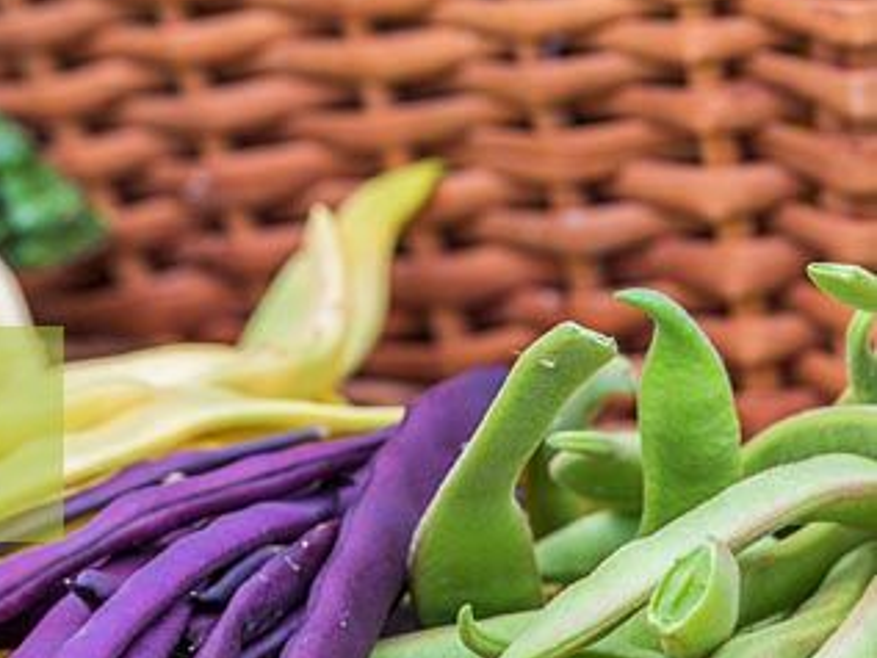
### What's the z-distance of the purple bean @ (40, 584) from the camera? Reply in plain English.
I'd say 75.5 centimeters.

### How big is the depth gap between the spot at (95, 4) and the green runner bean @ (488, 487)? Reply in plain English.
Something like 22.2 centimeters.

### distance from camera to the spot at (399, 360)? Reply in plain English.
Looks like 96.0 centimeters.

